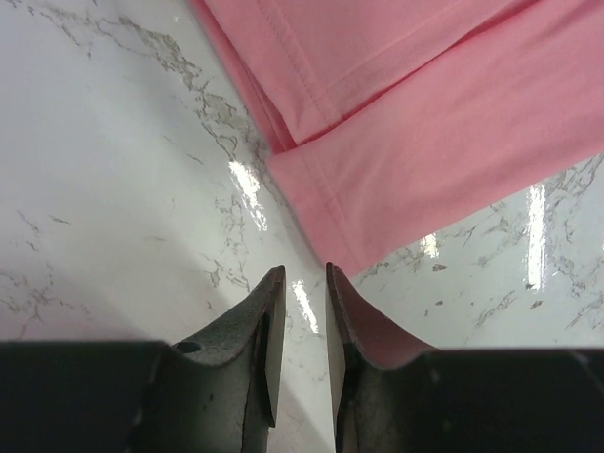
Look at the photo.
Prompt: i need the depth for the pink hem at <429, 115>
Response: 192 mm

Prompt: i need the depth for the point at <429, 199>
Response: 219 mm

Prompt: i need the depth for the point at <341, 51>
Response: 165 mm

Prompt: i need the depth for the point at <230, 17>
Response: 146 mm

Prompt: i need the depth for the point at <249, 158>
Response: 188 mm

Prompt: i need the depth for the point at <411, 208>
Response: 220 mm

